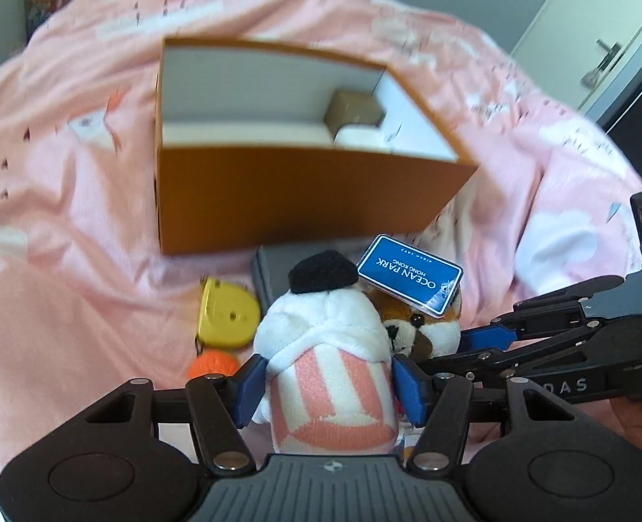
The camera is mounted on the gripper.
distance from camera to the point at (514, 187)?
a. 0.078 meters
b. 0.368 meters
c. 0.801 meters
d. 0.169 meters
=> b. 0.368 meters
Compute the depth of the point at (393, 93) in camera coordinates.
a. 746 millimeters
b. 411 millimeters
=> b. 411 millimeters
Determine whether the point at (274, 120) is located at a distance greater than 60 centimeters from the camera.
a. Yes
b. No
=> b. No
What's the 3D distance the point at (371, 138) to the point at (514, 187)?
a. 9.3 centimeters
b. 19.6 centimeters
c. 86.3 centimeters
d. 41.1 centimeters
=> b. 19.6 centimeters
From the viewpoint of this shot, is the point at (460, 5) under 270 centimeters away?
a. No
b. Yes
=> b. Yes
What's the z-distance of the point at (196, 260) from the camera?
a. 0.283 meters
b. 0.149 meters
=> a. 0.283 meters
